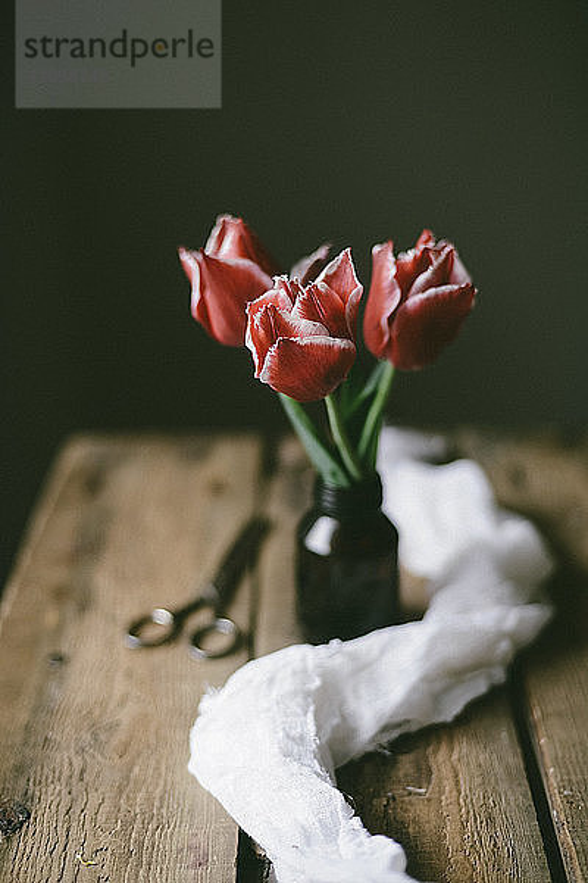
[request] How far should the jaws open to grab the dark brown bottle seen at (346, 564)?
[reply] I'd say 55 mm.
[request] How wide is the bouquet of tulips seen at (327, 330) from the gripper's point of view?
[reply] Maybe 137 mm.
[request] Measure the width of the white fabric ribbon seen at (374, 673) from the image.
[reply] I'd say 89 mm.
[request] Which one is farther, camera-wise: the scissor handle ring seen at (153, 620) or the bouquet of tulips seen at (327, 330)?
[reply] The scissor handle ring is the farther one.
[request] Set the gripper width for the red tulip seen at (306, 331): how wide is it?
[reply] Roughly 58 mm.
